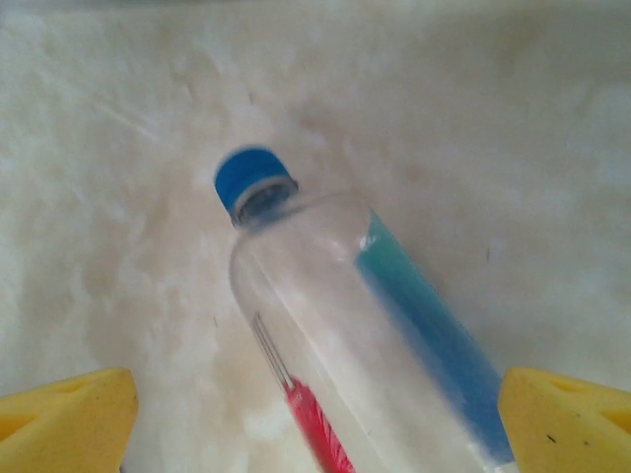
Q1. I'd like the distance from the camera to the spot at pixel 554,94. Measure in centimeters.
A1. approximately 14.7 centimetres

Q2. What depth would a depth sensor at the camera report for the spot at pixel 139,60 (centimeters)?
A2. approximately 28.5 centimetres

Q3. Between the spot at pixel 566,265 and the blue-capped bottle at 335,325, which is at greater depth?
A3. the blue-capped bottle at 335,325

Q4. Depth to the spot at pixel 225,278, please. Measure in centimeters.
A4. approximately 20.1 centimetres

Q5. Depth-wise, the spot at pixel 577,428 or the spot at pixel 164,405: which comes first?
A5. the spot at pixel 577,428

